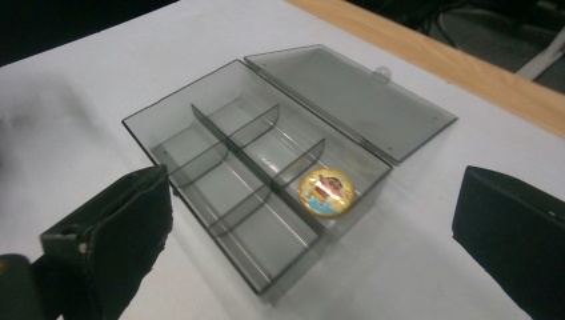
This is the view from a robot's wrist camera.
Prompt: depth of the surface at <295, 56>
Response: About 36.0 cm from the camera.

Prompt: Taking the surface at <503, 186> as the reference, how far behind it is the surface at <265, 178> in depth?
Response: Just about 16.7 cm.

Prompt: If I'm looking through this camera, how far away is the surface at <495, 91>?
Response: Around 33.7 cm.

